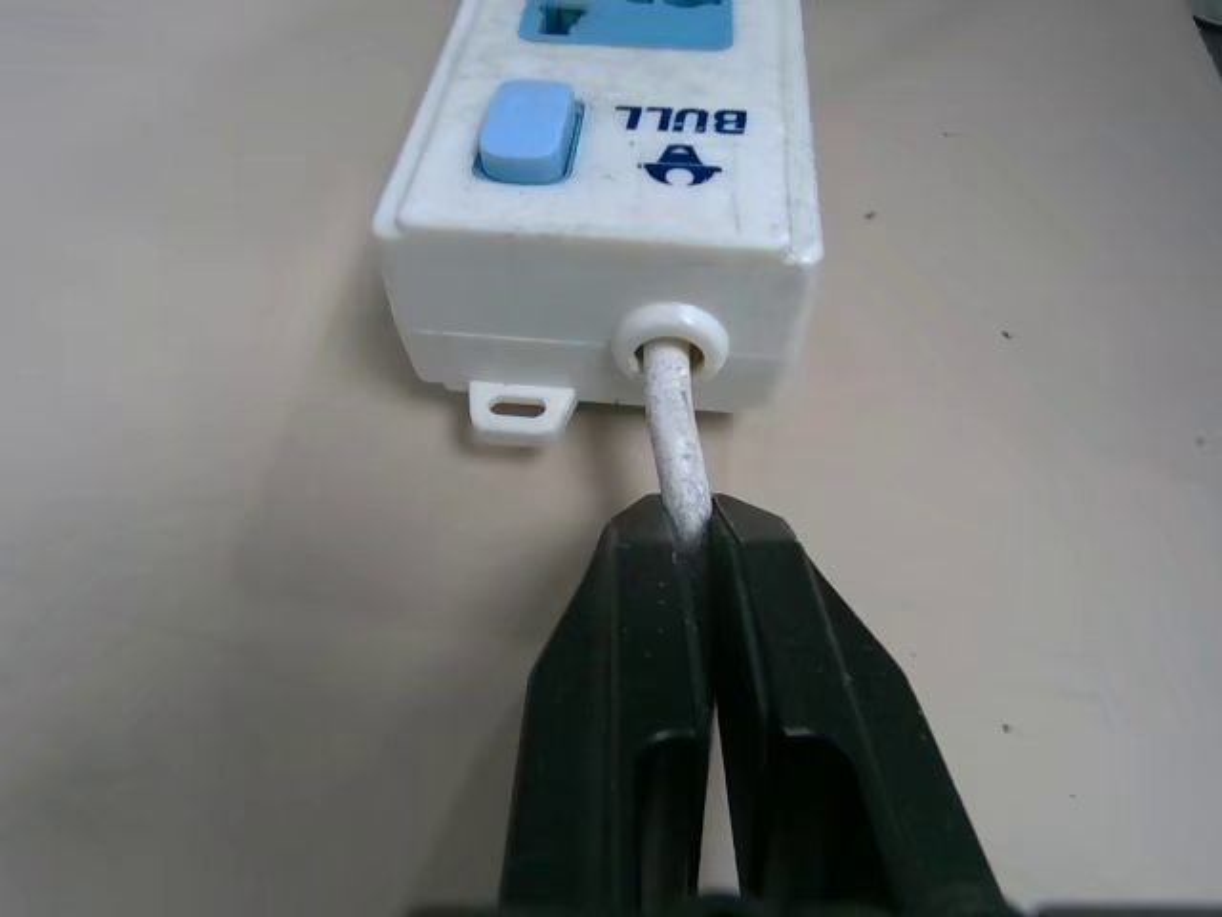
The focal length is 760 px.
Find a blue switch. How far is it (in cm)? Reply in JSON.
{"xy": [529, 130], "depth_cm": 10.2}
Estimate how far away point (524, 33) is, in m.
0.125
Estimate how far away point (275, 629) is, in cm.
11.0
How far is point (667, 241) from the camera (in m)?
0.095
